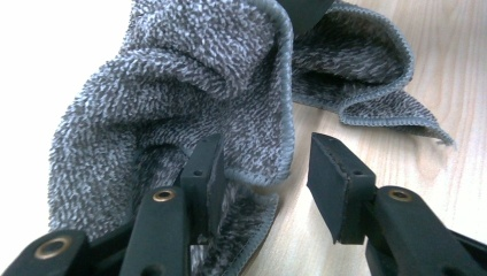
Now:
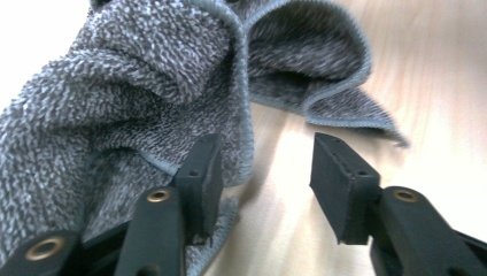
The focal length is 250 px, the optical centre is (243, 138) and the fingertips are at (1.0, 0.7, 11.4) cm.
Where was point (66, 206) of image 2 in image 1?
[118, 198]
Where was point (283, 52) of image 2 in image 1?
[320, 54]
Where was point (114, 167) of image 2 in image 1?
[158, 163]
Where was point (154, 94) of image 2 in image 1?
[198, 91]
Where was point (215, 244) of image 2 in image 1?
[256, 238]
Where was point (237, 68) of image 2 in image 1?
[280, 62]
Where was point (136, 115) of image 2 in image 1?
[179, 113]
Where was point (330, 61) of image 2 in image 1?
[369, 66]
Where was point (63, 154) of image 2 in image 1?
[116, 149]
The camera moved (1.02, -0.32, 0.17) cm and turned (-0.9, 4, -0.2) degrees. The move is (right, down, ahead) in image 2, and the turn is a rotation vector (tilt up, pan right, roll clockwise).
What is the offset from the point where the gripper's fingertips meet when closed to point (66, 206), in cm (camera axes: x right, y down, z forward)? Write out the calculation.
Match in image 1: (118, 198)
Lens distortion: small
Corrected for the turn = (118, 198) rotated by (0.9, -4, 0.2) degrees = (96, 196)
Parallax in x = 96 - 66 = 30 px
Pixels from centre = 96 - 243 = -147 px
Depth = (focal length * move right - pixels from centre * move ahead) / parallax = (250 * 1.02 - (-147) * 0.17) / 30 = (255 - (-24.99)) / 30 = 279.99 / 30 = 9.3 cm
Right of the camera = (x - centre x) * depth / focal length = (66 - 243) * 9.3 / 250 = -6.6 cm
Down from the camera = (y - centre y) * depth / focal length = (206 - 138) * 9.3 / 250 = 2.5 cm
Offset = (right, down, depth) - fingertips = (-6.6, 2.5, 9.3) - (1.0, 0.7, 11.4) = (-7.6, 1.8, -2.1) cm
Between the fingers? no
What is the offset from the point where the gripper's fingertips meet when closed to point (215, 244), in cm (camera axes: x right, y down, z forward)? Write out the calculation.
Match in image 1: (256, 238)
Lens distortion: small
Corrected for the turn = (256, 238) rotated by (0.9, -4, 0.2) degrees = (238, 233)
Parallax in x = 238 - 215 = 23 px
Pixels from centre = 238 - 243 = -5 px
Depth = (focal length * move right - pixels from centre * move ahead) / parallax = (250 * 1.02 - (-5) * 0.17) / 23 = (255 - (-0.85)) / 23 = 255.85 / 23 = 11.1 cm
Right of the camera = (x - centre x) * depth / focal length = (215 - 243) * 11.1 / 250 = -1.2 cm
Down from the camera = (y - centre y) * depth / focal length = (244 - 138) * 11.1 / 250 = 4.7 cm
Offset = (right, down, depth) - fingertips = (-1.2, 4.7, 11.1) - (1.0, 0.7, 11.4) = (-2.2, 4.0, -0.3) cm
Between the fingers? no
